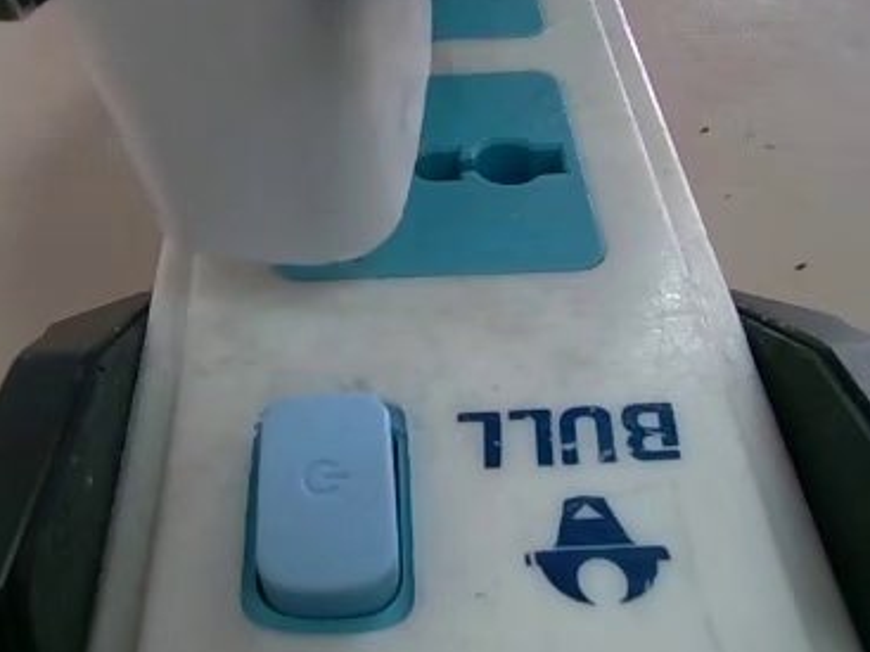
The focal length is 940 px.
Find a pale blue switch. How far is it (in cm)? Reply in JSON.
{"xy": [325, 458], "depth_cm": 7.6}
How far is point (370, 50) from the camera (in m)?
0.07
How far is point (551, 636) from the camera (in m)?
0.07
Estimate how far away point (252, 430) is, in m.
0.08
